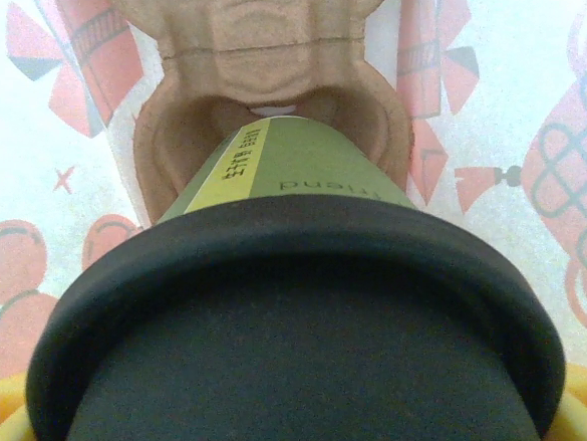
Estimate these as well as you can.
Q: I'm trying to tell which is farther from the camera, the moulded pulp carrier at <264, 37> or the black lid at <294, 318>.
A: The moulded pulp carrier is further.
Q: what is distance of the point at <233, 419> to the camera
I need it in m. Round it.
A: It's about 0.05 m away.
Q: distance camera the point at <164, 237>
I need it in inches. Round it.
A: 2 in.
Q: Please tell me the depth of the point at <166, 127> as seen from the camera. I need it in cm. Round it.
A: It's roughly 17 cm from the lens.
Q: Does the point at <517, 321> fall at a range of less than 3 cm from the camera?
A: no
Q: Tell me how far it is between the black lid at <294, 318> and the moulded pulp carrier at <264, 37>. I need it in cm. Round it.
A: Straight line: 12 cm.
